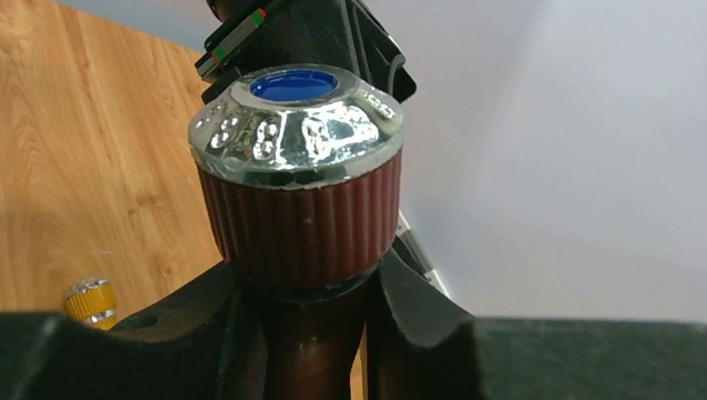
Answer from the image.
dist point [344, 260] to point [39, 229]?
1) 11.2 inches 2) 18.0 inches 3) 29.1 inches 4) 46.8 inches

2)

Is point [205, 293] at less than 2.5 inches from the camera?
1) Yes 2) No

2)

Which is the more faraway one, point [344, 260] or point [139, 308]?
1) point [139, 308] 2) point [344, 260]

1)

What's the depth of point [39, 229] in this frame?
1) 100.0 inches 2) 17.1 inches 3) 30.8 inches 4) 55.5 inches

2)

